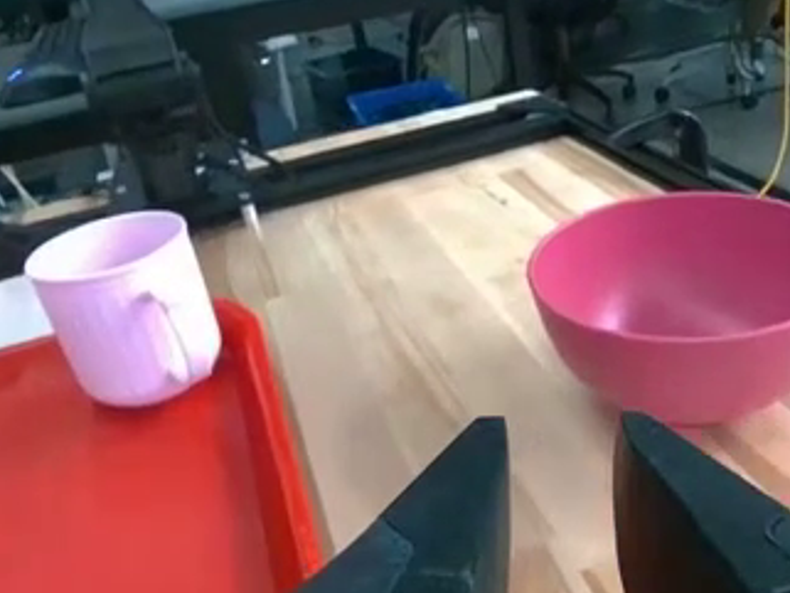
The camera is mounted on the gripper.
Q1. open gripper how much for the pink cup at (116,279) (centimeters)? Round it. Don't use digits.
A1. eight centimetres

